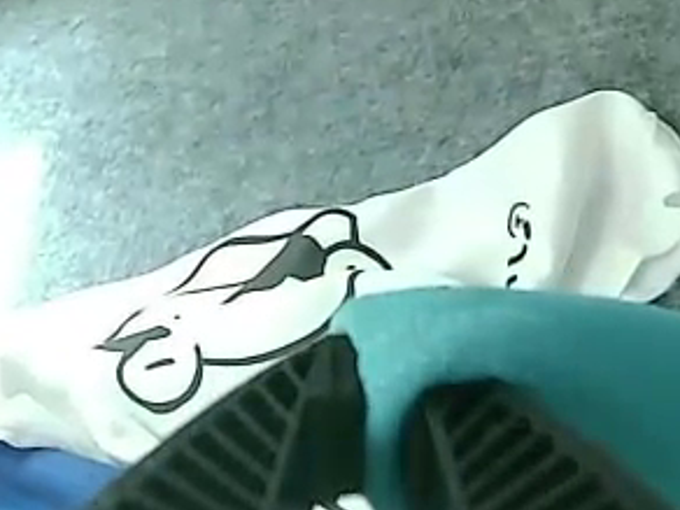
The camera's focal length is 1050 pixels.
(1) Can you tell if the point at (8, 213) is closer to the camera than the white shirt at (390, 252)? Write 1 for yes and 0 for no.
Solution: 0
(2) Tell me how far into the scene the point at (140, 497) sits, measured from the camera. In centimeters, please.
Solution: Approx. 10.2 cm.
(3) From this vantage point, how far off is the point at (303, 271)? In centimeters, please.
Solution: Approx. 33.7 cm.
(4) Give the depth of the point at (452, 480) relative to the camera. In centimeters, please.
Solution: Approx. 10.5 cm.
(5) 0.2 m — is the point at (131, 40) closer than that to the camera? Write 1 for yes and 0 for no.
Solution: 0
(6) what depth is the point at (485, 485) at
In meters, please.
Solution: Approx. 0.104 m.
